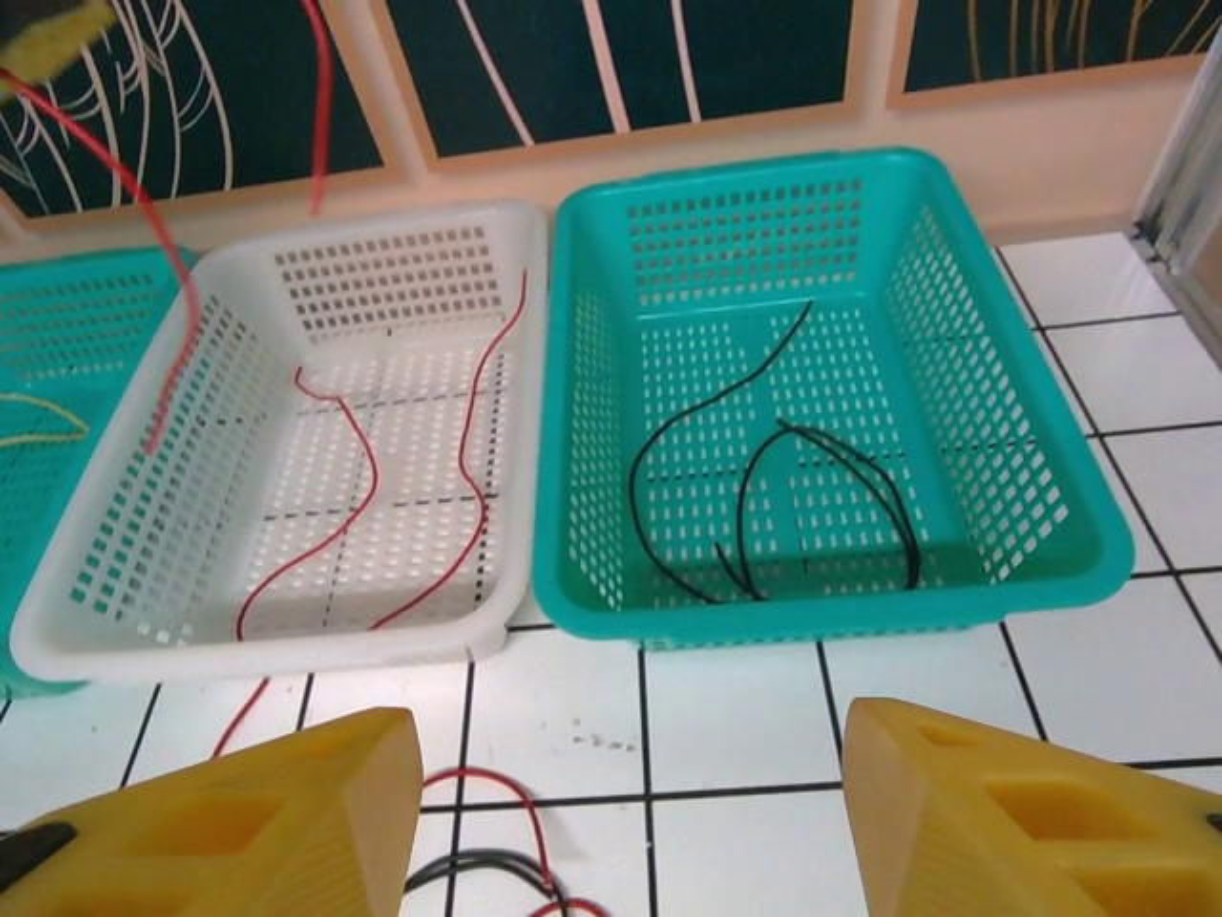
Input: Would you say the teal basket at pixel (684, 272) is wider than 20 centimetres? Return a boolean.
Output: True
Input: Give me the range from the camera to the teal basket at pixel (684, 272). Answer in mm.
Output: 574
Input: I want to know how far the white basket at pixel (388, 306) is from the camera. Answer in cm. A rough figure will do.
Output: 59
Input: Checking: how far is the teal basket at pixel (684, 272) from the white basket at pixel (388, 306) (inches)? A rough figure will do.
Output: 9
